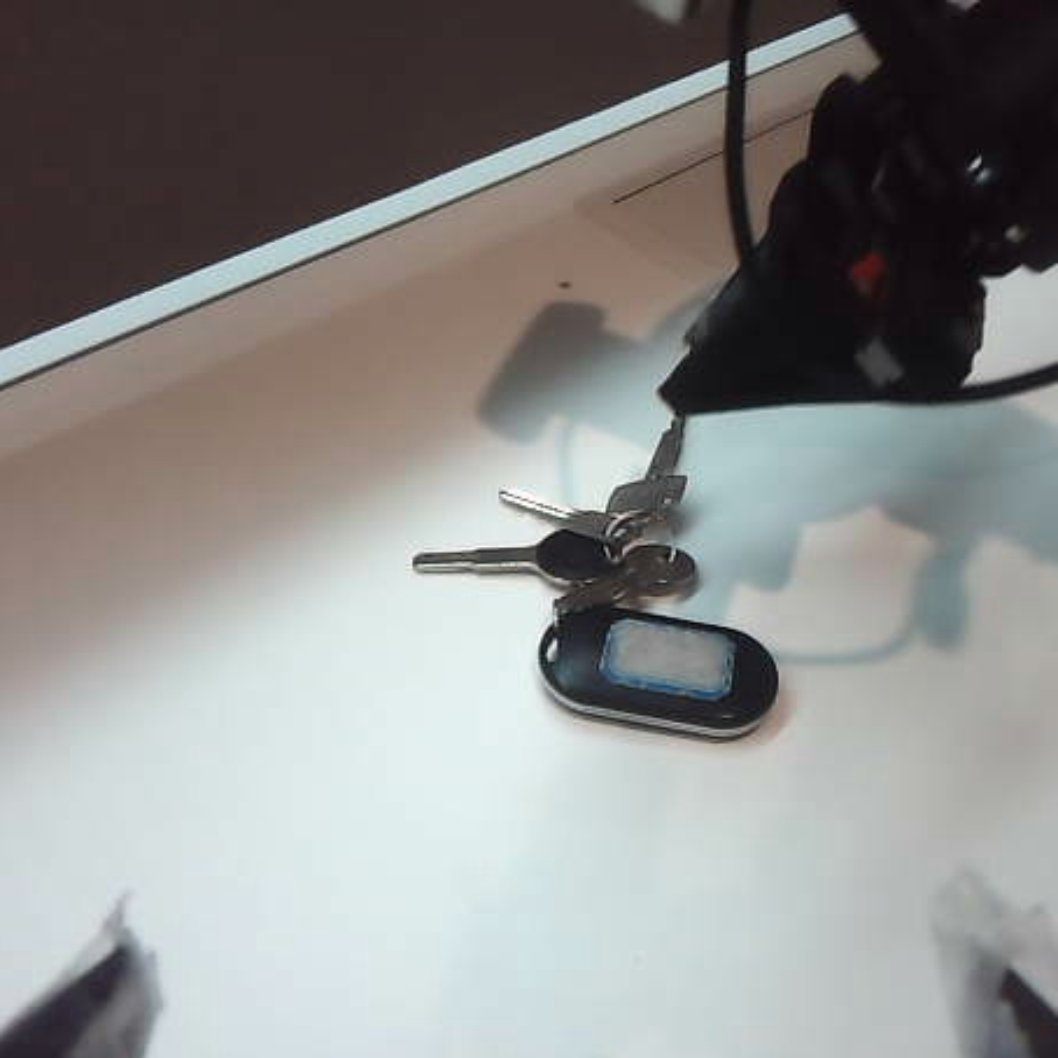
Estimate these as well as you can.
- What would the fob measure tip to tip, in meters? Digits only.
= 0.069
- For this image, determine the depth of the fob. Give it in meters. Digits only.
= 0.299
